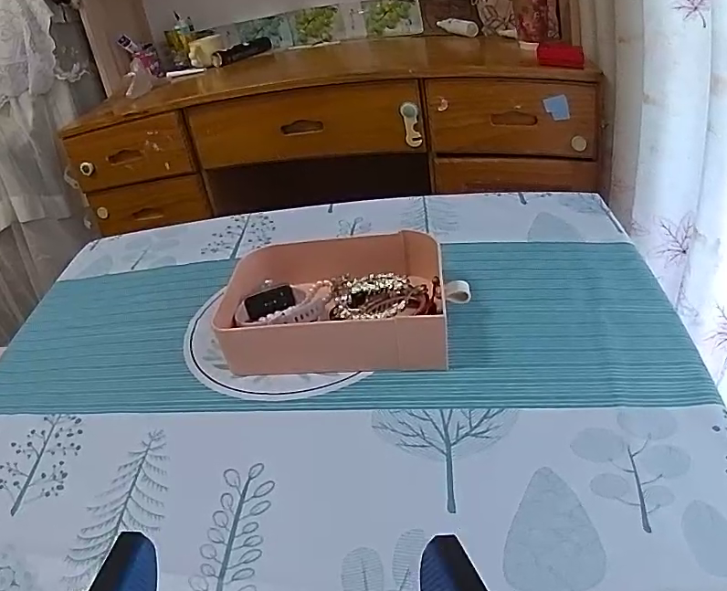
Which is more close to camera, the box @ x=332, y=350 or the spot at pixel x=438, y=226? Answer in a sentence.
It's the box @ x=332, y=350.
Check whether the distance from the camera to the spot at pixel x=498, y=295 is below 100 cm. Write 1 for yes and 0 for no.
1
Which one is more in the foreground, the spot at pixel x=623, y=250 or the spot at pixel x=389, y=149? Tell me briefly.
the spot at pixel x=623, y=250
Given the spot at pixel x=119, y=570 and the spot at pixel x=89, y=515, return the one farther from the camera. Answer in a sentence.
It would be the spot at pixel x=89, y=515.
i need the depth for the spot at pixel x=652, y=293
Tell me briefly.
Approximately 46.7 cm.
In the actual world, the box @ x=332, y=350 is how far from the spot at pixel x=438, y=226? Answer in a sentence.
The distance is about 24.5 cm.
